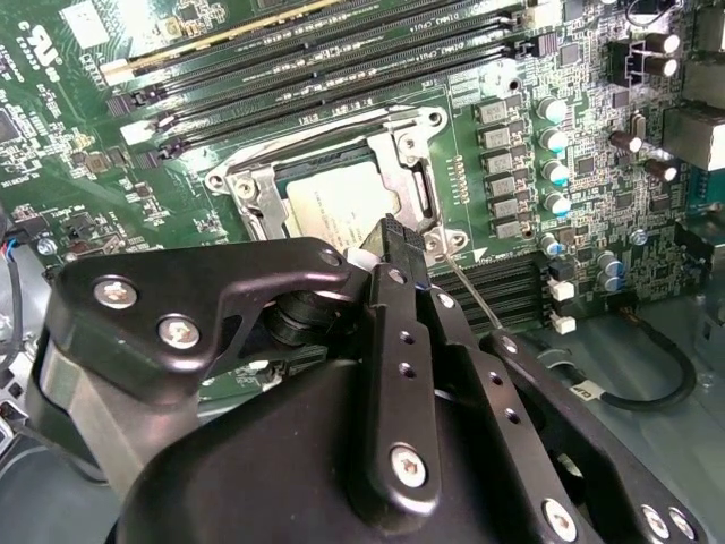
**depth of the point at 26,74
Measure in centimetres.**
Approximately 17cm.

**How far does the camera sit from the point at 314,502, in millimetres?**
63mm or so.

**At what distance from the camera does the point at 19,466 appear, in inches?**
10in from the camera.

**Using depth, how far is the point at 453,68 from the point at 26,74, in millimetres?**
Estimated: 161mm.

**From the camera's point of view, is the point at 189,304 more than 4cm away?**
Yes

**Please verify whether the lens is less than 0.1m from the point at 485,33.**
No

